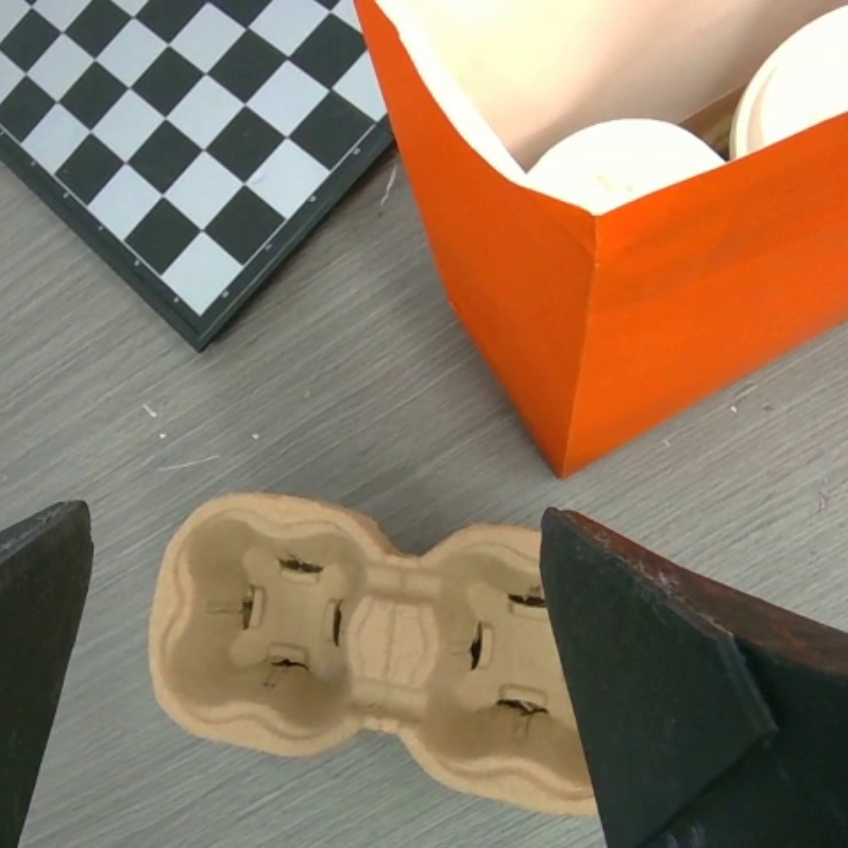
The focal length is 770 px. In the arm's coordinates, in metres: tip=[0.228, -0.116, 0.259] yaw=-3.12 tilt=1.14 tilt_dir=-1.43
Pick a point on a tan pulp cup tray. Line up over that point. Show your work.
Tan pulp cup tray: pixel (324, 636)
Going straight down, the gripper lands at: (425, 574)
Gap right in the picture ≈ -0.053 m
Gap up in the picture ≈ -0.026 m
Picture right, in the arm's axes = (cos(yaw), sin(yaw)) = (cos(-3.12), sin(-3.12)) = (-1.000, -0.022)
Picture up, in the arm's axes = (-sin(yaw), cos(yaw)) = (0.022, -1.000)
Move = gap right × picture right + gap up × picture up = -0.053 × (-1.000, -0.022) + (-0.026) × (0.022, -1.000) = (0.052, 0.027) m
New position = tip + move = (0.228, -0.116) + (0.052, 0.027) = (0.280, -0.089) m
Distance to move = √(0.052² + 0.027²) = 0.059 m
Lined up before moving (within 0.02 m)? 0.059 ≥ 0.02, so no
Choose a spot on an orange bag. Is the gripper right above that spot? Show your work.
Orange bag: pixel (631, 304)
Going straight down, the gripper lands at: (425, 574)
Gap right in the picture ≈ 0.066 m
Gap up in the picture ≈ 0.048 m
Picture right, in the arm's axes = (cos(yaw), sin(yaw)) = (cos(-3.12), sin(-3.12)) = (-1.000, -0.022)
Picture up, in the arm's axes = (-sin(yaw), cos(yaw)) = (0.022, -1.000)
Move = gap right × picture right + gap up × picture up = 0.066 × (-1.000, -0.022) + 0.048 × (0.022, -1.000) = (-0.065, -0.049) m
New position = tip + move = (0.228, -0.116) + (-0.065, -0.049) = (0.163, -0.165) m
Distance to move = √((-0.065)² + (-0.049)²) = 0.081 m
Lined up (within 0.02 m)? 0.081 ≥ 0.02, so no
